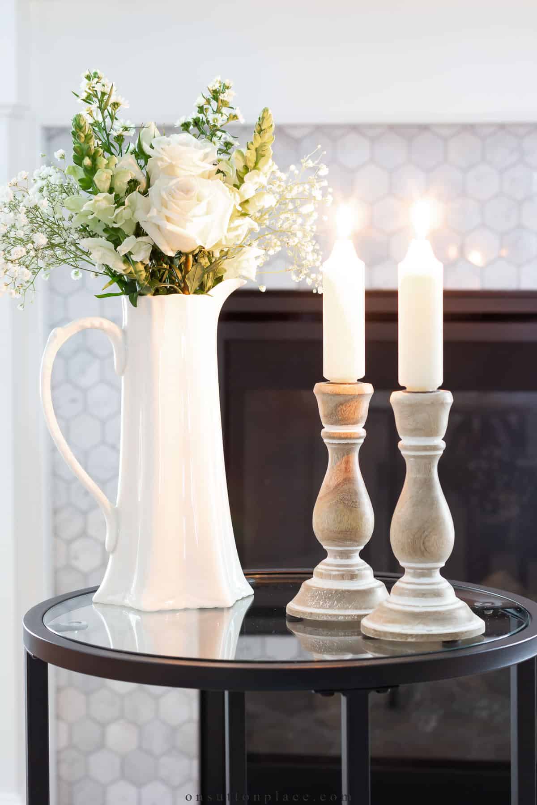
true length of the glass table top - 39.2 centimetres.
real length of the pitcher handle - 20.6 centimetres.
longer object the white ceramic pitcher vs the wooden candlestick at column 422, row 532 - The white ceramic pitcher.
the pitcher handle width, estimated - 8.0 centimetres.
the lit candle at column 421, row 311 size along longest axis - 15.1 centimetres.
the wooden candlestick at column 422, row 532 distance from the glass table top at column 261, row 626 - 15.8 centimetres.
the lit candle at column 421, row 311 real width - 3.5 centimetres.
